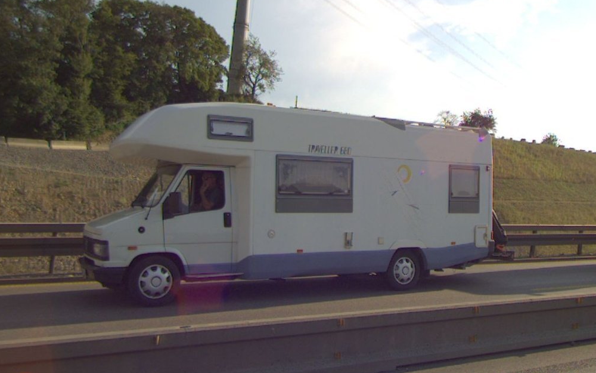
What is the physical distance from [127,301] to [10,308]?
4.44ft

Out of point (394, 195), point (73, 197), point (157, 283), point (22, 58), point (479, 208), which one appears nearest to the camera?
point (157, 283)

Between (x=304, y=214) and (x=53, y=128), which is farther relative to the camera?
(x=53, y=128)

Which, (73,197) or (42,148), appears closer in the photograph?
(73,197)

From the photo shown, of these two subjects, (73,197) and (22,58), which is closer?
(73,197)

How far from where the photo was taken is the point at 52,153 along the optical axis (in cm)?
6800

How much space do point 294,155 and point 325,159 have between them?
57 cm

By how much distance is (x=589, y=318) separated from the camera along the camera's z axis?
641cm

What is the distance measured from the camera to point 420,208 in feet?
32.4

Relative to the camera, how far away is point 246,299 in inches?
333

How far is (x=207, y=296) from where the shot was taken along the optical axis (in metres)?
8.33

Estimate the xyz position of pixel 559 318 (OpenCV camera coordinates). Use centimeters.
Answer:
(288, 140, 619)

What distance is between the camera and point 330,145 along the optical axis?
911 cm

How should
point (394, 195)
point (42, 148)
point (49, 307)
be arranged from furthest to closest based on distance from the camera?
point (42, 148), point (394, 195), point (49, 307)

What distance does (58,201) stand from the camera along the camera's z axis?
60.8m

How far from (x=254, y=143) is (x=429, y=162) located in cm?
322

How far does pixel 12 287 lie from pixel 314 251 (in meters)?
4.49

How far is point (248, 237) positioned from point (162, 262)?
1225mm

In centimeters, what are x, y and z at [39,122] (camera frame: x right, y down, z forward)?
(-3326, -783, 8003)

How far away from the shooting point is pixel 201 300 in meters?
8.12

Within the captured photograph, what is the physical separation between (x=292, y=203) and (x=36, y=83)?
75340 mm

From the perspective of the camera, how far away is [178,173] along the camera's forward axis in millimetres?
8494

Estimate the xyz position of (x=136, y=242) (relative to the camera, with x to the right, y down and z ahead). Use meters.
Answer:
(-2.12, 0.71, 8.03)
